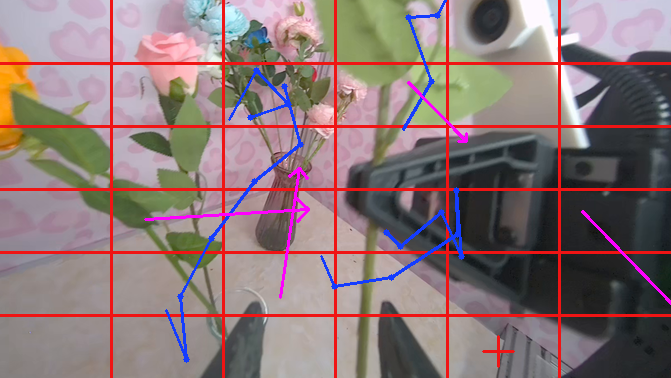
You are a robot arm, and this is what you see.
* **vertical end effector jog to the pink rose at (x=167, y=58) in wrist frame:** 1.9 inches up
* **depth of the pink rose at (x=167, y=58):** 10.1 inches
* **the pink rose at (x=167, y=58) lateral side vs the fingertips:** Left
